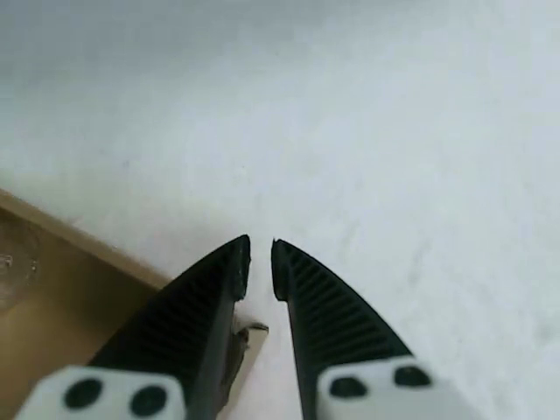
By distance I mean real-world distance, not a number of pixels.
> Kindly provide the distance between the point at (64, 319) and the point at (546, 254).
22 centimeters
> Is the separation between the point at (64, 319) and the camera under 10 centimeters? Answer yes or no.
no
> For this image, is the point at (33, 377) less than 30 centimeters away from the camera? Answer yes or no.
yes
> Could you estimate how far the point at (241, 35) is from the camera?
24 centimeters
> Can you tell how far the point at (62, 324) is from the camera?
18 centimeters
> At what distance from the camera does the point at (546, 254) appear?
17 centimeters
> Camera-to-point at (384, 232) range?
19 centimeters
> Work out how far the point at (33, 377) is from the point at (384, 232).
17 centimeters
